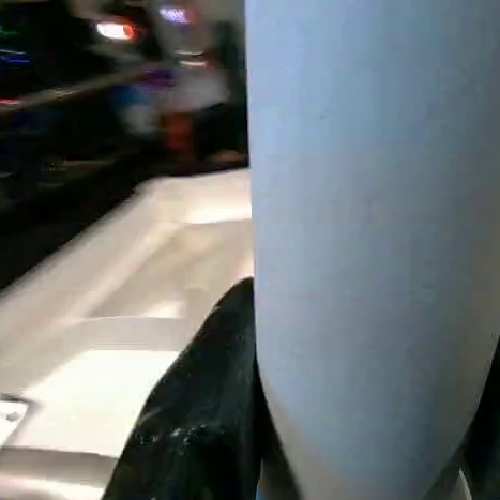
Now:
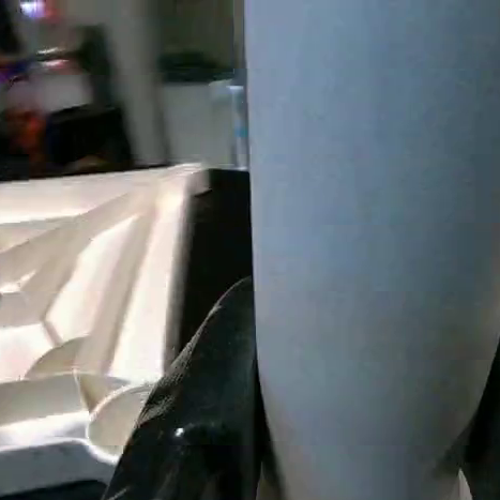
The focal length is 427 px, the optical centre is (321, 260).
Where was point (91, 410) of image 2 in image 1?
hidden
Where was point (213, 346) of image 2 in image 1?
on the gripper
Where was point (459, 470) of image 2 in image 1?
on the gripper
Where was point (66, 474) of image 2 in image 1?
out of view
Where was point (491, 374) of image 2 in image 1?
on the gripper
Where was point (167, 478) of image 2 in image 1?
on the gripper
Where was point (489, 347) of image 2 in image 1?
on the gripper
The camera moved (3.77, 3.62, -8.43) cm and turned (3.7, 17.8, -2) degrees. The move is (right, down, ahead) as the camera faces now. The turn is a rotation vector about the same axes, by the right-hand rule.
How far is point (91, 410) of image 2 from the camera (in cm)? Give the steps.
Same point in image 1: hidden, so can't triangulate
Depth ~ 25.5 cm
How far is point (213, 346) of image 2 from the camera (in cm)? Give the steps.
Same point in image 1: it moves with the camera, so can't triangulate
Depth ~ 6.7 cm
